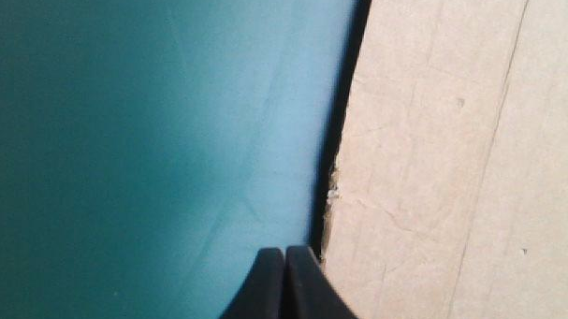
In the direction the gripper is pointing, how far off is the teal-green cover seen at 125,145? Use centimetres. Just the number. 11.3
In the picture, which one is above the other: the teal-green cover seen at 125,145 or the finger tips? the teal-green cover seen at 125,145
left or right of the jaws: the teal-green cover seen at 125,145 left
